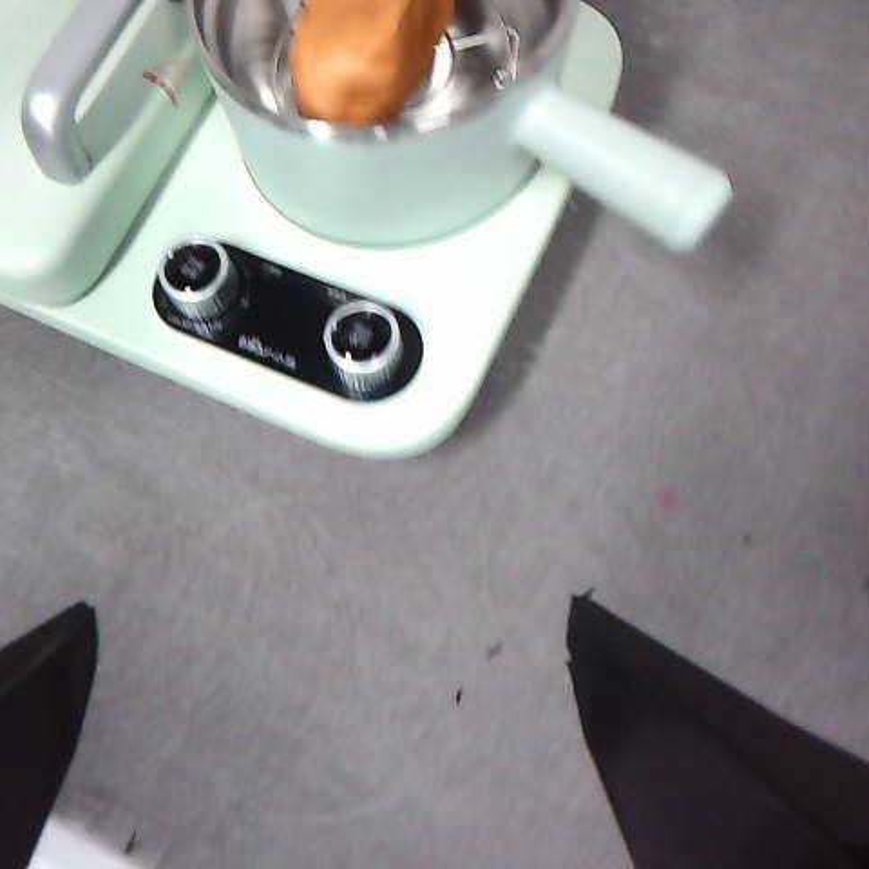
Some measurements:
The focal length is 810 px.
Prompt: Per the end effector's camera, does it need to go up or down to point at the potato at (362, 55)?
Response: Camera frame says up.

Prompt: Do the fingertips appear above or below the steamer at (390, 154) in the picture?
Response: The fingertips appear below the steamer at (390, 154) in the picture.

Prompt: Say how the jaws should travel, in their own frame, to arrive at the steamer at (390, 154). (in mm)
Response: Head 22 millimetres right, 58 millimetres up and 228 millimetres forward.

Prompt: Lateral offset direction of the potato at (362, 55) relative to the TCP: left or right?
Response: From what I can see, right.

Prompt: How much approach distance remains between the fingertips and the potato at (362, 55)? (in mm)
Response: It's 251 millimetres.

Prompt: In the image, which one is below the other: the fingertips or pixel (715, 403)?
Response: The fingertips appear below pixel (715, 403) in the image.

